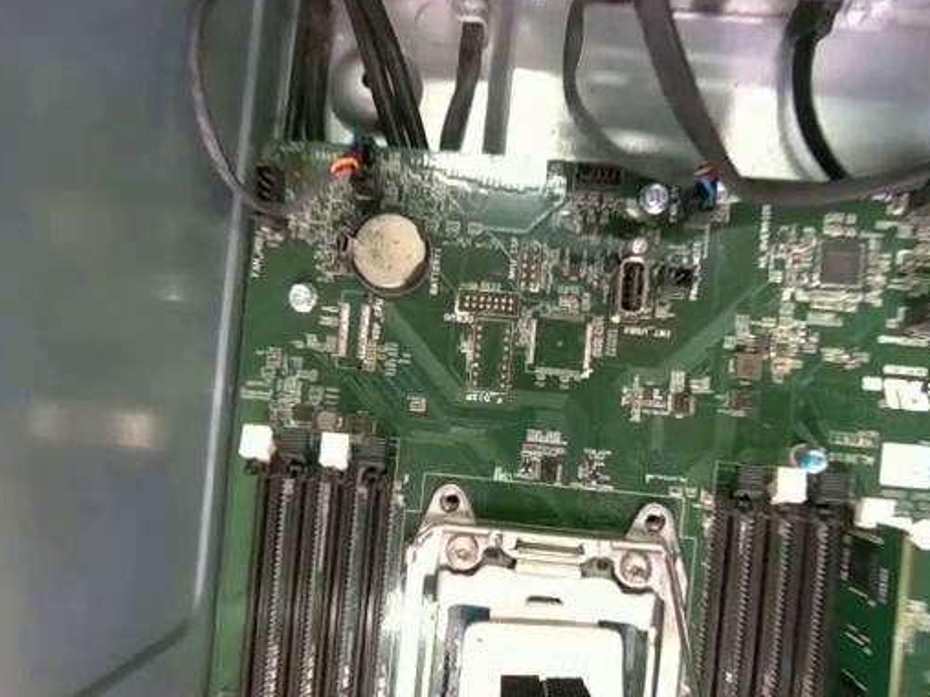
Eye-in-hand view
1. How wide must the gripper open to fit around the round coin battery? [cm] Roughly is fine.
2
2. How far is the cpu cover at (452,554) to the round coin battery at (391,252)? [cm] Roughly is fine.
8
